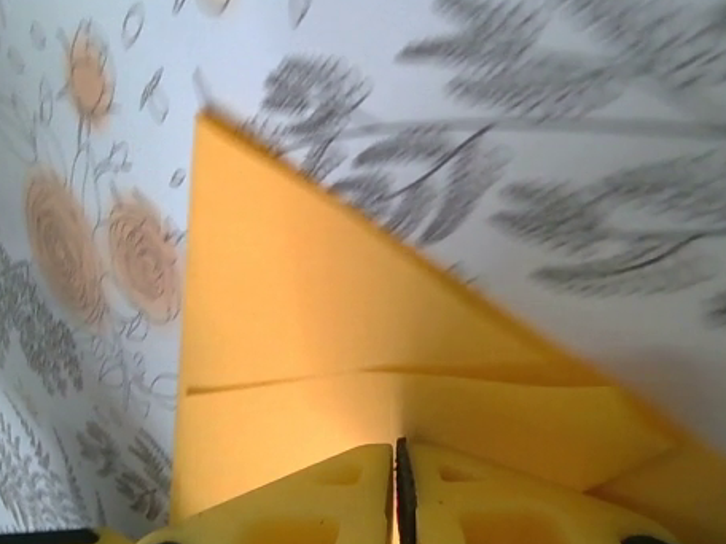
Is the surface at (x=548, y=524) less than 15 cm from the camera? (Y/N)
Y.
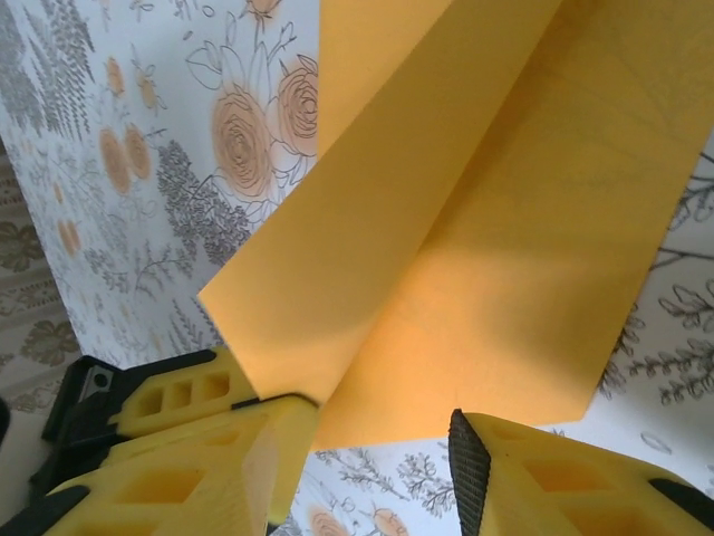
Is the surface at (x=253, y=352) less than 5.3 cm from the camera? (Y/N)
N.
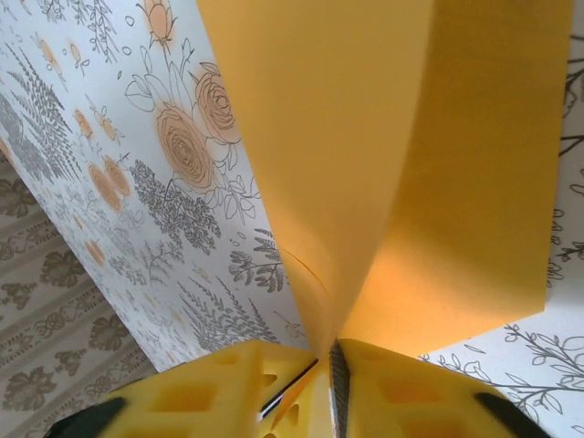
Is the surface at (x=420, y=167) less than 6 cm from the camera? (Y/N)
N.
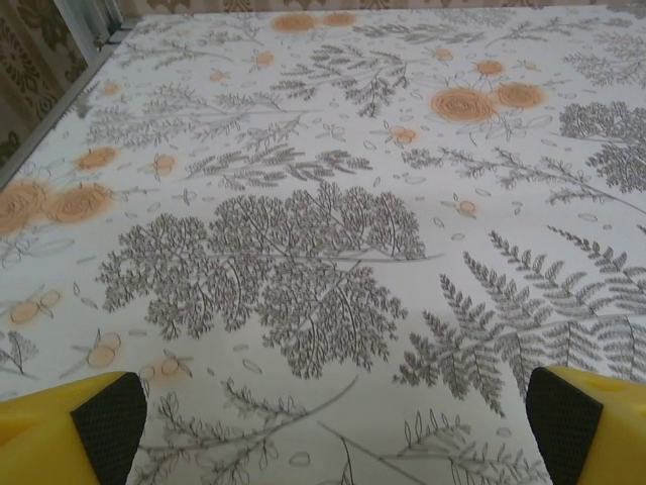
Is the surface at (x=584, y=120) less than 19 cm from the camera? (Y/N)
N.
